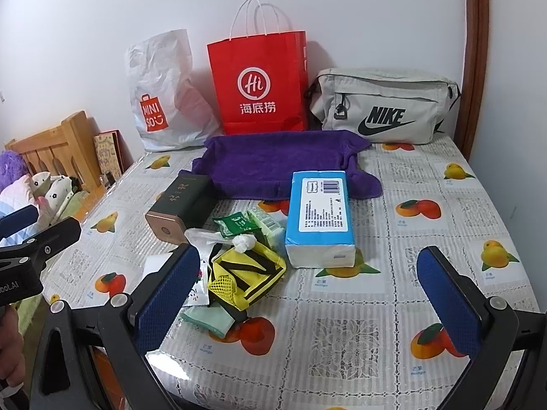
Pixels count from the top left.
<question>Which is shorter in length in real life, the small carton located at (318, 234) or the grey Nike bag located at (383, 104)?</question>
<answer>The small carton</answer>
<question>the move from the small carton located at (318, 234) to the grey Nike bag located at (383, 104) in camera left/right, up/down, forward/back? In mm, please. A rough figure will do.</question>
<answer>Right by 163mm; up by 240mm; forward by 255mm</answer>
<question>Is the green snack packet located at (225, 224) positioned on the right or on the left of the small carton located at (318, 234), as seen in the image?</question>
<answer>Left</answer>
<question>Please state whether the green snack packet is down or up from the grey Nike bag located at (383, 104) in the image frame.</question>
<answer>Down</answer>
<question>The green snack packet is the goal; which way does the grey Nike bag located at (383, 104) move relative to the camera: farther or closer?</question>
<answer>Closer</answer>
